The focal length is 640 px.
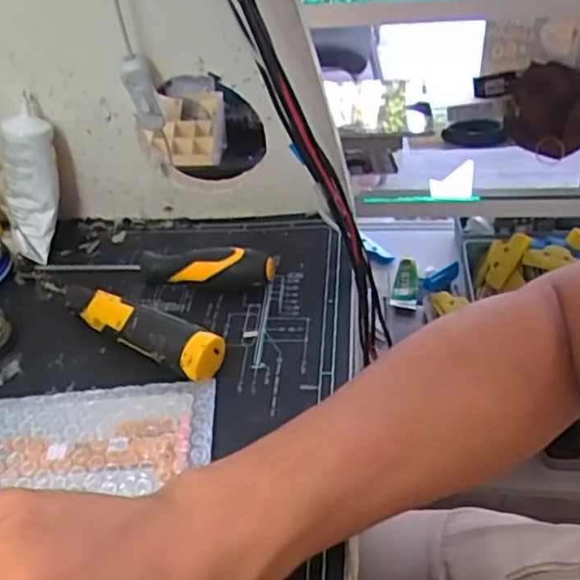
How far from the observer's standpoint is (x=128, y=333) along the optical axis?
42.5cm

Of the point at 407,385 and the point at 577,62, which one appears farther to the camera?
the point at 577,62

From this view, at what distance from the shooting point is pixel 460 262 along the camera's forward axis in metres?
1.140

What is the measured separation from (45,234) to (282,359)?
0.223 metres

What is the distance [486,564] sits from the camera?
52.4 centimetres

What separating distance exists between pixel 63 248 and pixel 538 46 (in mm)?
842

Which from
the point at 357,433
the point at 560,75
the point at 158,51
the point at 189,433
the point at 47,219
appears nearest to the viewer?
the point at 357,433

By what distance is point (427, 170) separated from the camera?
3.139 feet

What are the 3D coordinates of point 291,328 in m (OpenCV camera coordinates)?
(0.001, 0.026, 0.446)

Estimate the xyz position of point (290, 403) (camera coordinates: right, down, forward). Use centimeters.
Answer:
(0.0, 7.0, 40.4)

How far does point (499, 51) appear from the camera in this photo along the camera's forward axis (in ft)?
3.337

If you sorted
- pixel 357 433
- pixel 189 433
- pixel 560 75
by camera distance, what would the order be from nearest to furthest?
pixel 357 433, pixel 189 433, pixel 560 75

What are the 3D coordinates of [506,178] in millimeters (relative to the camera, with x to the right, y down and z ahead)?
(337, -174, 994)

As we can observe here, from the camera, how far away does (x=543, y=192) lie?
31.34 inches

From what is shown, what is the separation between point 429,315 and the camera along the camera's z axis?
1091 millimetres

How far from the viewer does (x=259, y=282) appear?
46.1 cm

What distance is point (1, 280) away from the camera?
1.617ft

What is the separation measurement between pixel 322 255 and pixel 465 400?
0.652 ft

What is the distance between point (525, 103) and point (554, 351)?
0.648 m

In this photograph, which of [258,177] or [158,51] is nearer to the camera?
[158,51]

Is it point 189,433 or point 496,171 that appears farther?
point 496,171

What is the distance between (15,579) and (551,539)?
0.451 m

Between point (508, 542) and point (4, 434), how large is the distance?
394 mm
